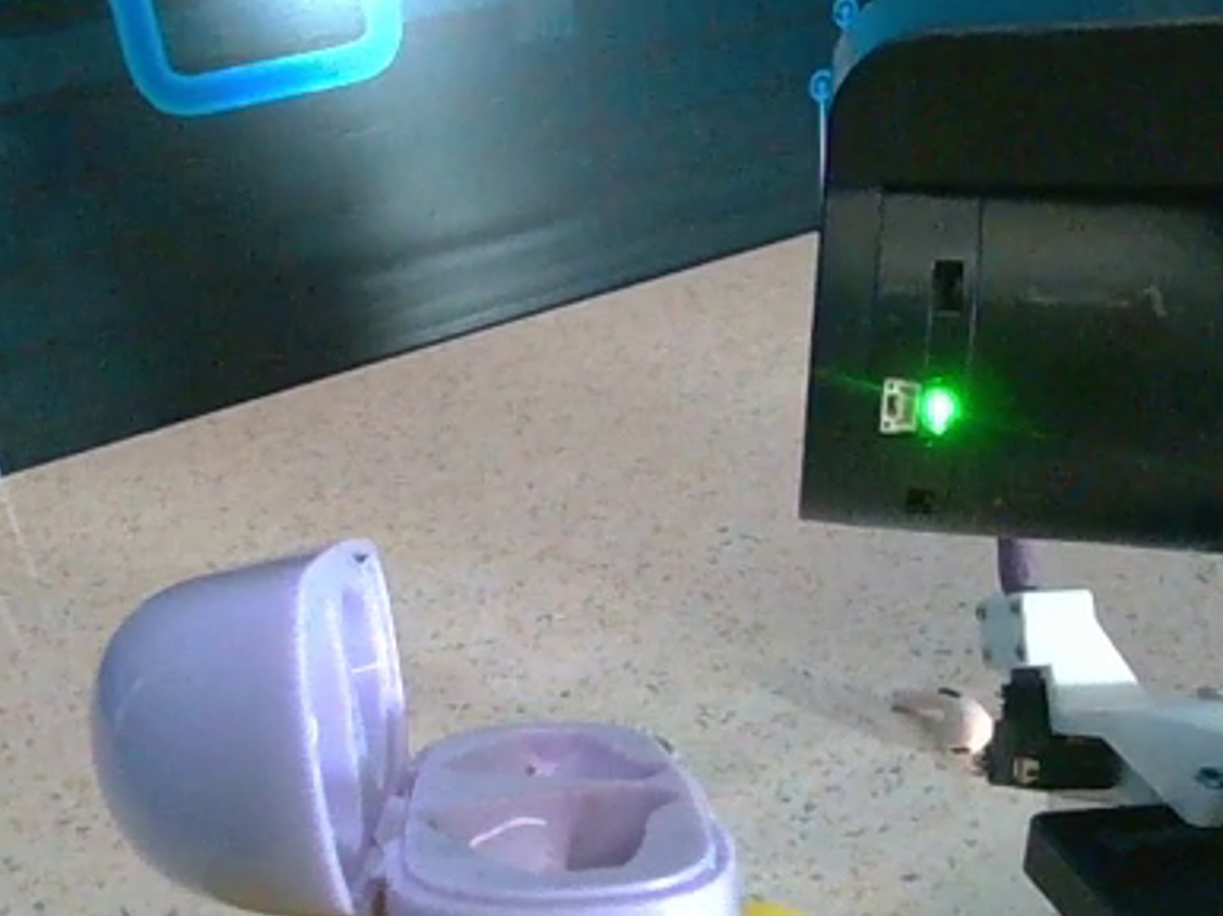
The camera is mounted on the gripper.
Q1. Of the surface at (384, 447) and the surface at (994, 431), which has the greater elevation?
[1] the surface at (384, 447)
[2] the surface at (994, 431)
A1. [2]

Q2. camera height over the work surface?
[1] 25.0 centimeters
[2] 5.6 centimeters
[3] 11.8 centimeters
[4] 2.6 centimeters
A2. [1]

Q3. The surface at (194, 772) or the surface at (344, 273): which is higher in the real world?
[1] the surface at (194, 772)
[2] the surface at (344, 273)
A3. [1]

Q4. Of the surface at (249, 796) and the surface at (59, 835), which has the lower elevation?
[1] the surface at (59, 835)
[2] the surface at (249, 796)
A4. [1]

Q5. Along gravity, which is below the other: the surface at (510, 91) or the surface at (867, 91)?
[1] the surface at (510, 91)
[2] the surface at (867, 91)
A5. [1]

